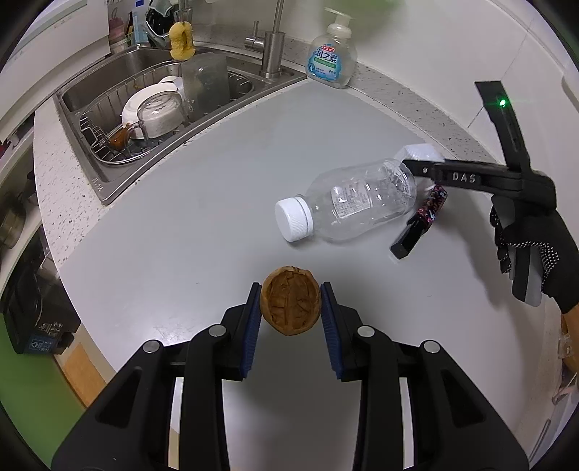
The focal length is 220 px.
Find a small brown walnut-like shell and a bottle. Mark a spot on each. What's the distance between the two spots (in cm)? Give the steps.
Small brown walnut-like shell: pixel (290, 298), depth ≈ 11.5 cm
Bottle: pixel (332, 54), depth ≈ 28.6 cm
Offset across the image ≈ 35.2 cm
Depth offset = 28.6 − 11.5 = 17.1 cm
Straight-line distance = √(offset across the image² + depth offset²) = √(35.2² + 17.1²) = 39.1 cm
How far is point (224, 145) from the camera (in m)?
0.232
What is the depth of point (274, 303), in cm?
11.3
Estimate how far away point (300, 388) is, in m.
0.138
